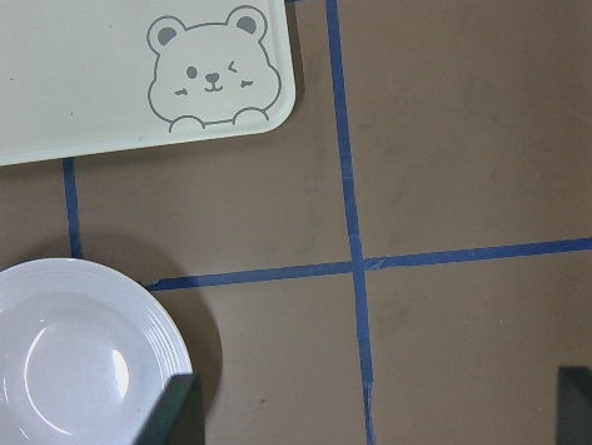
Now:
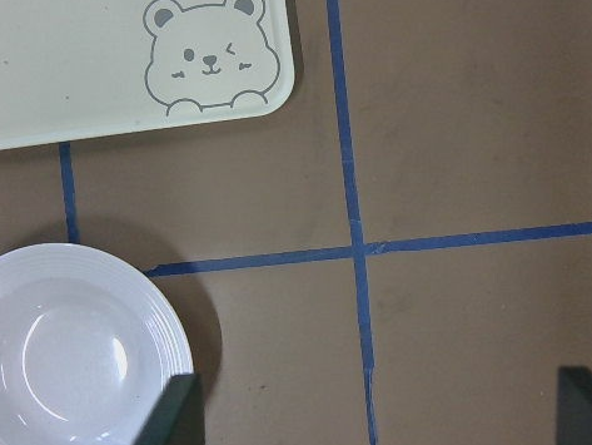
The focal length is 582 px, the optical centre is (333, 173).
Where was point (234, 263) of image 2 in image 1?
[235, 278]
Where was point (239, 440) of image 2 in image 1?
out of view
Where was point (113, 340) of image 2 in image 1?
[114, 353]
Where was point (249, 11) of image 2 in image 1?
[251, 30]
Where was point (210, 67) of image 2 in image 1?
[213, 84]
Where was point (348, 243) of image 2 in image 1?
[348, 258]
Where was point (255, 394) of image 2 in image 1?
[255, 408]
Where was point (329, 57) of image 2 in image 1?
[330, 75]
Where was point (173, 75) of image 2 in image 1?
[176, 93]
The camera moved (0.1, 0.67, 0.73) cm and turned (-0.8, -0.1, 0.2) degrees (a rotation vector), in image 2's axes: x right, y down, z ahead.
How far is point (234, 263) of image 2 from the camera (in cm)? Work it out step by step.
Same point in image 1: (235, 278)
Lens distortion: small
Without the rotation = (235, 278) rotated by (0.8, 0.1, -0.2) degrees = (237, 270)
Disparity in y = 270 - 263 = 7 px, too small to triangulate
Depth: about 50.3 cm
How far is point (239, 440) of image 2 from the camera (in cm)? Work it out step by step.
Same point in image 1: out of view, so can't triangulate
Depth: about 50.6 cm
